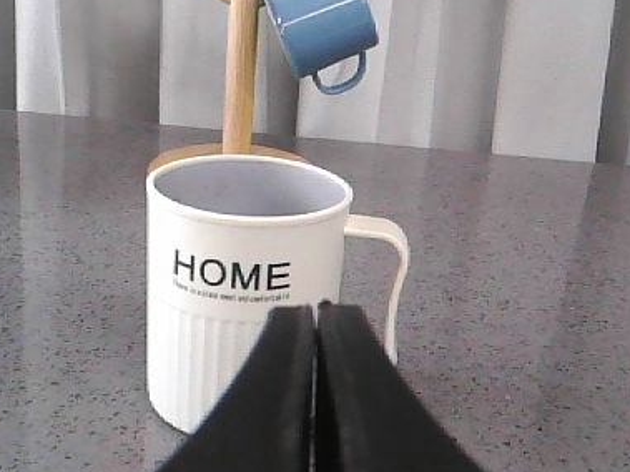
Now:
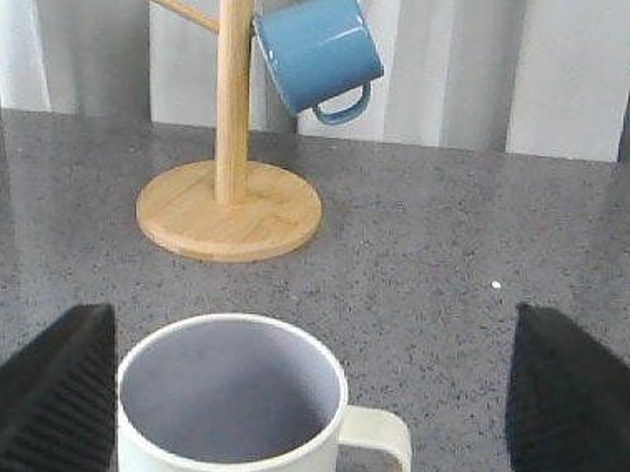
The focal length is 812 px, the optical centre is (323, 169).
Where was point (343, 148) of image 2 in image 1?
[340, 146]
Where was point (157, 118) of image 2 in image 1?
[164, 121]
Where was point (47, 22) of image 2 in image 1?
[67, 29]
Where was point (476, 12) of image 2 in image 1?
[461, 19]
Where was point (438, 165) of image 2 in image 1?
[428, 159]
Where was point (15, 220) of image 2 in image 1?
[33, 178]
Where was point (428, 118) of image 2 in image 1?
[418, 121]
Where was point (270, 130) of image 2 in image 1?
[270, 132]
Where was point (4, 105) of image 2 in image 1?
[20, 108]
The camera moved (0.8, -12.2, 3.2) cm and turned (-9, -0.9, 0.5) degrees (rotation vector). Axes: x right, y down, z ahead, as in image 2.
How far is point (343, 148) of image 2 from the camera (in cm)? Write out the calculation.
Match in image 1: (340, 146)
Lens distortion: small
With the camera's turn undone = (340, 146) rotated by (9, 0.9, -0.5) degrees = (352, 16)
Parallax in y = 16 - 148 = -132 px
Pixels from centre = 16 - 169 = -153 px
Depth = (focal length * move down - pixels from centre * move ahead) / parallax = (812 * (-12.2) - (-153) * 3.2) / (-132) = (-9906.4 - (-489.6)) / (-132) = -9416.8 / (-132) = 71.3 cm
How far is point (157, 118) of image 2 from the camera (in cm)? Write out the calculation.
Match in image 1: (164, 121)
Lens distortion: small
With the camera's turn undone = (164, 121) rotated by (9, 0.9, -0.5) degrees = (173, -8)
Parallax in y = -8 - 118 = -126 px
Pixels from centre = -8 - 169 = -177 px
Depth = (focal length * move down - pixels from centre * move ahead) / parallax = (812 * (-12.2) - (-177) * 3.2) / (-126) = (-9906.4 - (-566.4)) / (-126) = -9340 / (-126) = 74.1 cm
